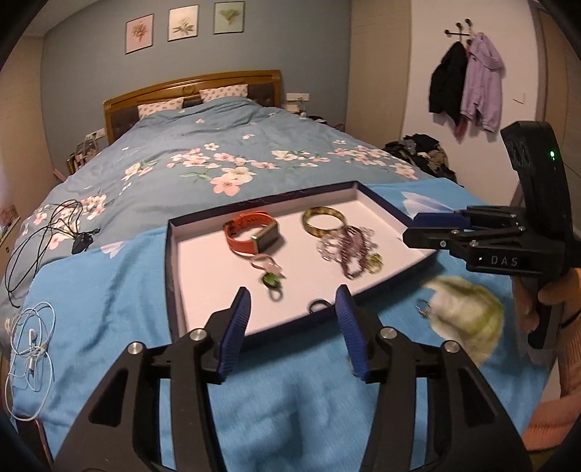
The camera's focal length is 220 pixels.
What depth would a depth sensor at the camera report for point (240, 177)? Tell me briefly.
It's roughly 552 millimetres from the lens.

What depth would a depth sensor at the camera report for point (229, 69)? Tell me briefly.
It's roughly 1675 millimetres from the lens.

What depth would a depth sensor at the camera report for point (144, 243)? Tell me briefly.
It's roughly 259 millimetres from the lens.

